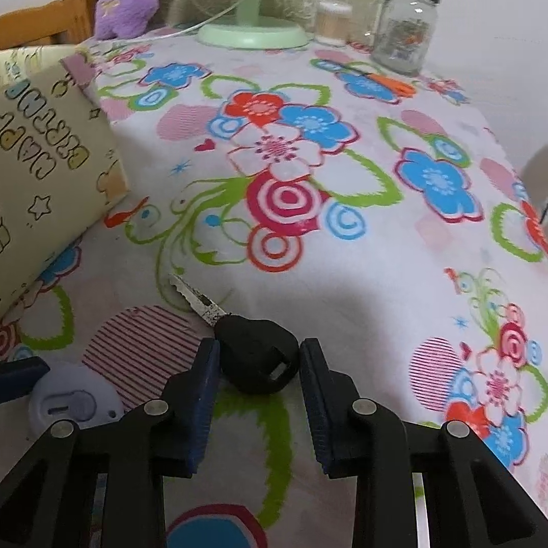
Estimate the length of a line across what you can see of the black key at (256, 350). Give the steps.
True size ≈ 3.1 cm
Edge pixels: (255, 395), (257, 320)
Apparent size = √((257 - 255)² + (395 - 320)²) = 75 px
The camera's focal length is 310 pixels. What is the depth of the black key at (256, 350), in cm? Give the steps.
Depth = focal length · true size / apparent size = 310 · 3.1 / 75 = 12.8 cm
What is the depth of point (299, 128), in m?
0.23
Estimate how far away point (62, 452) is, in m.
0.06
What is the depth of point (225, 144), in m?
0.21
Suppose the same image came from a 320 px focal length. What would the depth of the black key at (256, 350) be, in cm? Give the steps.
Depth = focal length · true size / apparent size = 320 · 3.1 / 75 = 13.2 cm
